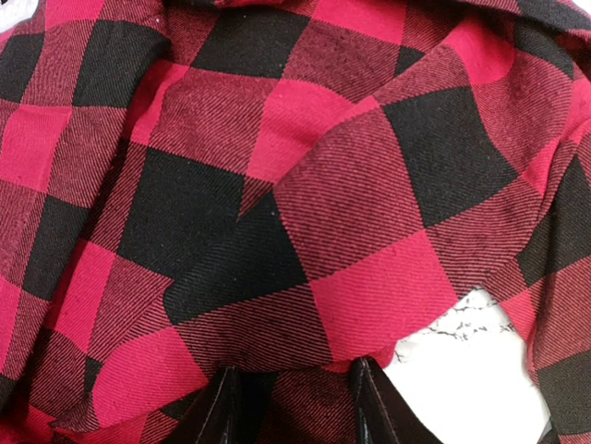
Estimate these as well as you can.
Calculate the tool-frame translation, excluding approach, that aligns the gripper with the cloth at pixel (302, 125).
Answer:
0.4 centimetres to the right, 7.1 centimetres up
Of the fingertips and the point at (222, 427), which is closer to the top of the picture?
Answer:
the fingertips
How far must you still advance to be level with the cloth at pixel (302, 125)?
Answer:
4.3 centimetres
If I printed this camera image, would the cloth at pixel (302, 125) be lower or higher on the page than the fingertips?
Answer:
higher
